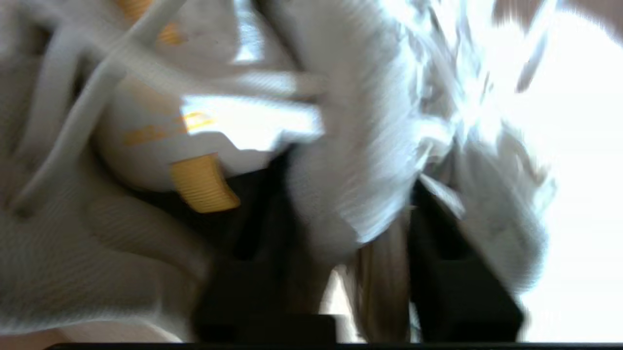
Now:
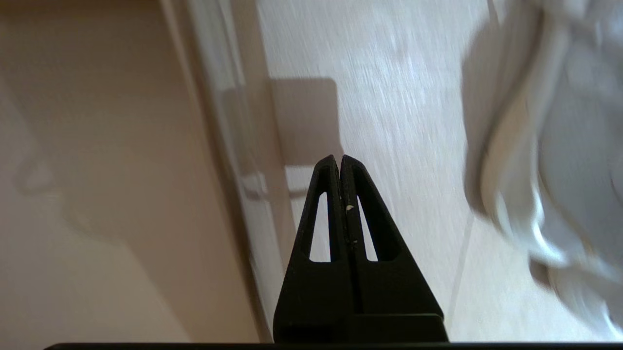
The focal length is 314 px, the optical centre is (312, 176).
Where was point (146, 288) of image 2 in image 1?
out of view
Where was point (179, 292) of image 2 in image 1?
out of view
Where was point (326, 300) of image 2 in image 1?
on the gripper
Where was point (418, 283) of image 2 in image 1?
on the gripper
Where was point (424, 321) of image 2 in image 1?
on the gripper
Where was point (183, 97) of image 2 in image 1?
out of view
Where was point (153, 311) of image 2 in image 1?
out of view
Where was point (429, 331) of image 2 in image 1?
on the gripper
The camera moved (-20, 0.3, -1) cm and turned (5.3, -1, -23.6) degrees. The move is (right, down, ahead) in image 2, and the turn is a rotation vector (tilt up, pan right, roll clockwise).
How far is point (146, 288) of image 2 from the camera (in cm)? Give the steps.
Match in image 1: out of view, so can't triangulate
Estimated depth: about 20.8 cm
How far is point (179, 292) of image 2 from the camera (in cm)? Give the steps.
Match in image 1: out of view, so can't triangulate
Estimated depth: about 21.0 cm
